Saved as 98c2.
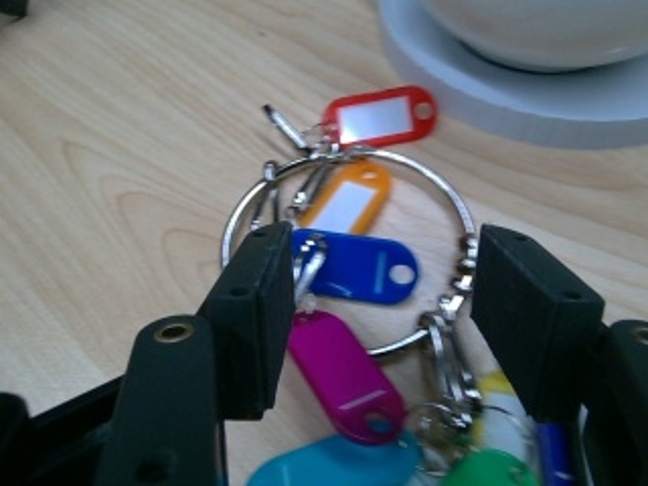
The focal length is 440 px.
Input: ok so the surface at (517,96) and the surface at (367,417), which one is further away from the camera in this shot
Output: surface at (517,96)
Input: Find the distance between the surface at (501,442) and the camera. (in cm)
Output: 11.5
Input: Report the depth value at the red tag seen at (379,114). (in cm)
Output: 17.8
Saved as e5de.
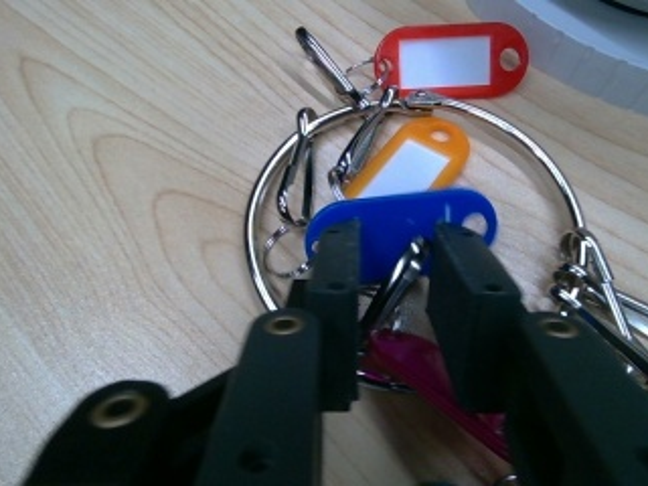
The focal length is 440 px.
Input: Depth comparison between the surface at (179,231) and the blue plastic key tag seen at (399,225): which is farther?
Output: surface at (179,231)
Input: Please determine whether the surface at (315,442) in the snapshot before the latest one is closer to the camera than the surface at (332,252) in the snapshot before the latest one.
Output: Yep
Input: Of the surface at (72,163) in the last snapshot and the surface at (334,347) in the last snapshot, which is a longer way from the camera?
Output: surface at (72,163) in the last snapshot
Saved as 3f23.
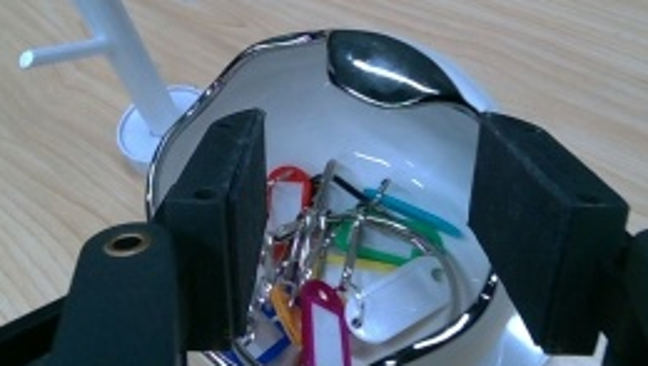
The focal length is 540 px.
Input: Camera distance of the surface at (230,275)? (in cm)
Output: 7.7
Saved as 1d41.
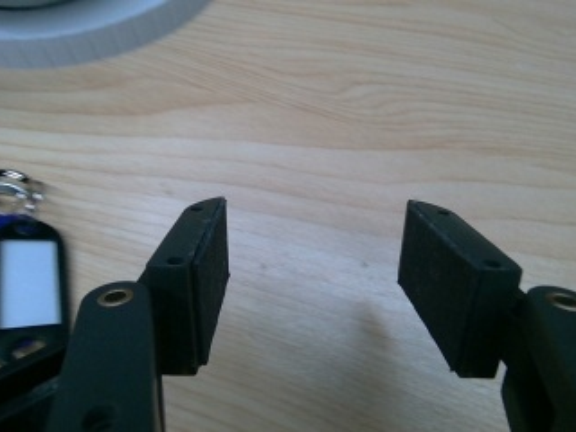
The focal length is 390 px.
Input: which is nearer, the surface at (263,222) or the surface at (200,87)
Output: surface at (263,222)
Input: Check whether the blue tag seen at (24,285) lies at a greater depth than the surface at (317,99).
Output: Nope
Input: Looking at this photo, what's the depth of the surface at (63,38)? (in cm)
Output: 17.0
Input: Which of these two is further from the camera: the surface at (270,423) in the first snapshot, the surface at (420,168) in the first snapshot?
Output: surface at (420,168) in the first snapshot
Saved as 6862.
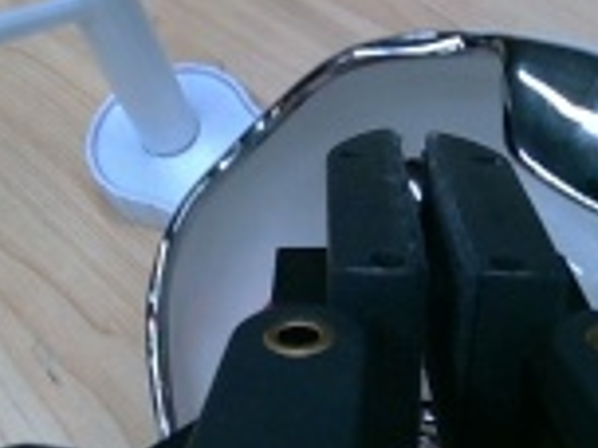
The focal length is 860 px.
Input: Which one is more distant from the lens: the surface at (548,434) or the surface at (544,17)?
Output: surface at (544,17)
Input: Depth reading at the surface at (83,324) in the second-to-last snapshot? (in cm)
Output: 6.0
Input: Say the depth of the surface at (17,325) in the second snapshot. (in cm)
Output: 11.4
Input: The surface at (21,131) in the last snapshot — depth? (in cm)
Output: 32.2
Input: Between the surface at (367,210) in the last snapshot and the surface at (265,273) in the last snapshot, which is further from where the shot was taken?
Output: surface at (265,273) in the last snapshot
